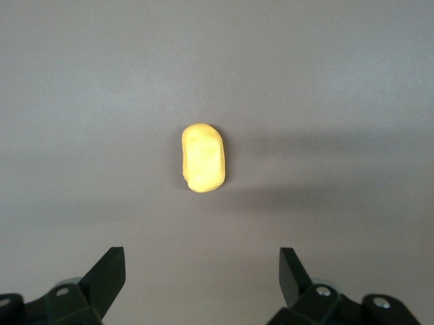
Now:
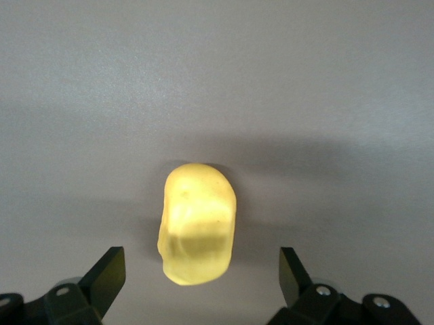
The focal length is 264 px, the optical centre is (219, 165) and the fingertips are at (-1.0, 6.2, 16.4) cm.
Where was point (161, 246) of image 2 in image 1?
[183, 173]
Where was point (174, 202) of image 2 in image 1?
[188, 145]
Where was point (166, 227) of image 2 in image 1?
[186, 161]
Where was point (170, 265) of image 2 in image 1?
[189, 181]
